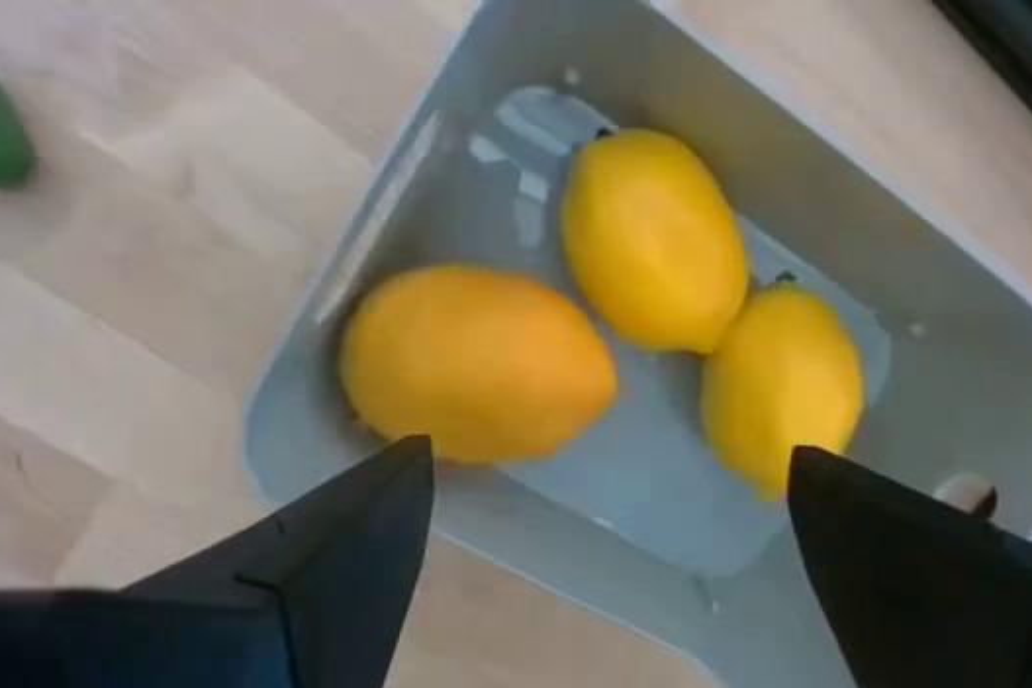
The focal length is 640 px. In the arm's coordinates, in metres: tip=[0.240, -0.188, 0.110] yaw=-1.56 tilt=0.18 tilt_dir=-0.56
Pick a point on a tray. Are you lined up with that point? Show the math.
Tray: pixel (989, 373)
Going straight down, the gripper lands at: (573, 371)
Error right in the picture ~ 0.135 m
Error up in the picture ~ -0.006 m
Picture right, in the arm's axes = (cos(yaw), sin(yaw)) = (cos(-1.56), sin(-1.56)) = (0.011, -1.000)
Picture up, in the arm's axes = (-sin(yaw), cos(yaw)) = (1.000, 0.011)
Move = error right * picture right + error up * picture up = 0.135 * (0.011, -1.000) + (-0.006) * (1.000, 0.011) = (-0.005, -0.135) m
Goal = tip + move = (0.240, -0.188) + (-0.005, -0.135) = (0.235, -0.323) m
Length of the move = sqrt((-0.005)**2 + (-0.135)**2) = 0.135 m
Lined up (within 0.02 m)? 0.135 >= 0.02, so no
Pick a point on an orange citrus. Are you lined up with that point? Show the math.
Orange citrus: pixel (478, 363)
Going straight down, the gripper lands at: (573, 371)
Error right in the picture ~ -0.026 m
Error up in the picture ~ 0.002 m
Picture right, in the arm's axes = (cos(yaw), sin(yaw)) = (cos(-1.56), sin(-1.56)) = (0.011, -1.000)
Picture up, in the arm's axes = (-sin(yaw), cos(yaw)) = (1.000, 0.011)
Move = error right * picture right + error up * picture up = -0.026 * (0.011, -1.000) + 0.002 * (1.000, 0.011) = (0.002, 0.026) m
Goal = tip + move = (0.240, -0.188) + (0.002, 0.026) = (0.242, -0.162) m
Length of the move = sqrt(0.002**2 + 0.026**2) = 0.026 m
Lined up (within 0.02 m)? 0.026 >= 0.02, so no
